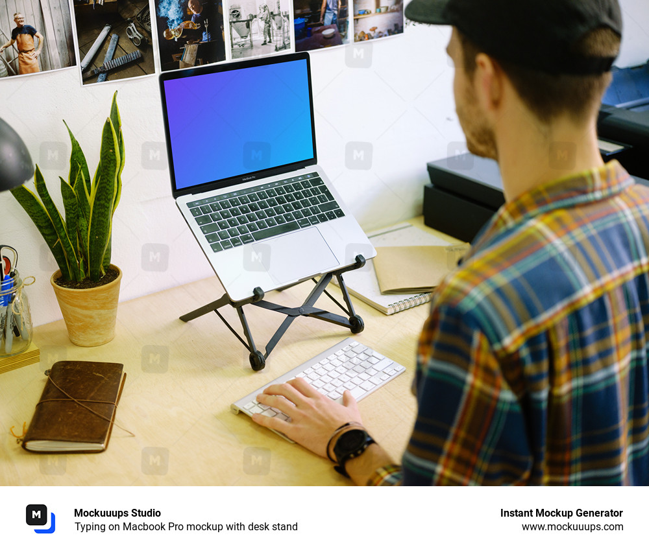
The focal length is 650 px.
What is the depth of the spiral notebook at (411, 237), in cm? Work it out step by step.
Edge pixels: (422, 228), (377, 310)
Actual size ~ 20.5 cm
Size in the image = sqrt((422 - 377)**2 + (310 - 228)**2) = 94 px
Depth = focal length * actual size / size in the image = 650 * 20.5 / 94 = 141.8 cm
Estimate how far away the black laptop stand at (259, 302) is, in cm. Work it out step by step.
Edge pixels: (180, 317), (365, 264)
Actual size ~ 36.9 cm
Size in the image = sqrt((365 - 180)**2 + (317 - 264)**2) = 192 px
Depth = focal length * actual size / size in the image = 650 * 36.9 / 192 = 124.9 cm
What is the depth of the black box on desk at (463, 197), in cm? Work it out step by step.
Edge pixels: (467, 152), (467, 242)
Actual size ~ 22.7 cm
Size in the image = 242 - 152 = 90 px
Depth = focal length * actual size / size in the image = 650 * 22.7 / 90 = 163.9 cm
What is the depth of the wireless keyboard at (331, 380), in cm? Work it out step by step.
Edge pixels: (231, 406), (404, 368)
Actual size ~ 30.4 cm
Size in the image = sqrt((404 - 231)**2 + (406 - 368)**2) = 177 px
Depth = focal length * actual size / size in the image = 650 * 30.4 / 177 = 111.6 cm
